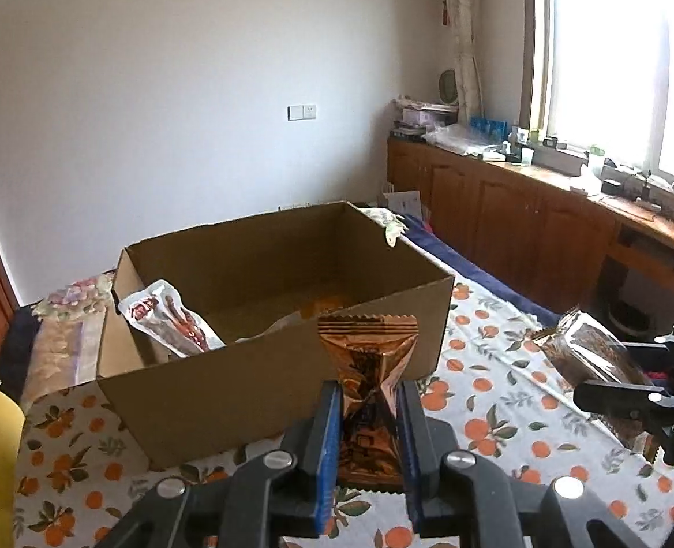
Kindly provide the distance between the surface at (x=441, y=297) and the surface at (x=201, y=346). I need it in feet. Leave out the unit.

0.8

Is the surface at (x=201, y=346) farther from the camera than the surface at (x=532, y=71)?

No.

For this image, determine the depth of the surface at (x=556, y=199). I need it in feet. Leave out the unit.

4.0

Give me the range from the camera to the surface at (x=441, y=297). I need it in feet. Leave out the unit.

1.0

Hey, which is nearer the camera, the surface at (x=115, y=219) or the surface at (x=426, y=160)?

surface at (x=115, y=219)

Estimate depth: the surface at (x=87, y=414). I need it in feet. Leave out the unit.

1.0

